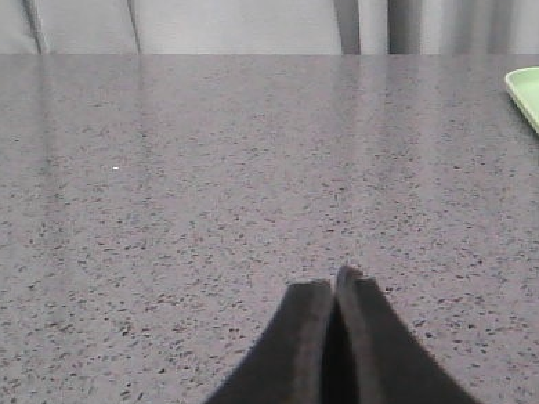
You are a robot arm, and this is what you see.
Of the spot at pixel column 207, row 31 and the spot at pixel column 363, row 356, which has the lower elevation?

the spot at pixel column 207, row 31

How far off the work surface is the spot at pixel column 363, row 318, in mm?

95 millimetres

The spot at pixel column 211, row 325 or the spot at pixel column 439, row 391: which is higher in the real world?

the spot at pixel column 439, row 391

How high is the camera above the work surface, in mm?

157 millimetres

